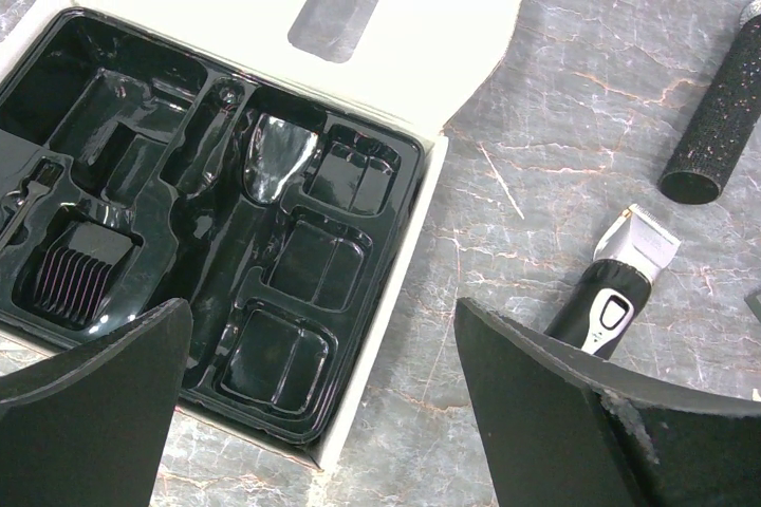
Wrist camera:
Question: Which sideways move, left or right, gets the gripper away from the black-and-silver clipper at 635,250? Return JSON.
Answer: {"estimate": "left"}

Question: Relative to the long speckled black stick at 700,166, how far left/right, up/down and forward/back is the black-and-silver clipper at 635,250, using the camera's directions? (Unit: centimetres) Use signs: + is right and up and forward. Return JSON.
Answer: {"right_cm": -6.8, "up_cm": -6.2, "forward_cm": -3.0}

